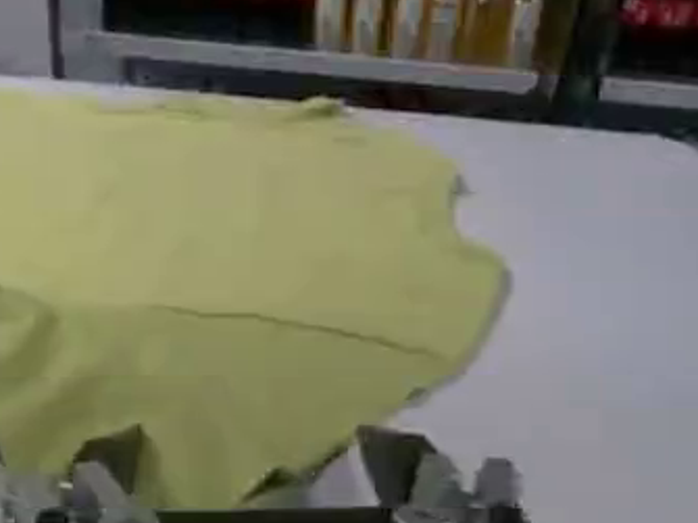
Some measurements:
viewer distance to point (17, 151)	48.0 cm
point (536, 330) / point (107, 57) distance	138.4 cm
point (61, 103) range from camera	61.1 cm
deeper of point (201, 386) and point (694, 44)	Point (694, 44)
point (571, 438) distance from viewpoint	26.8 cm
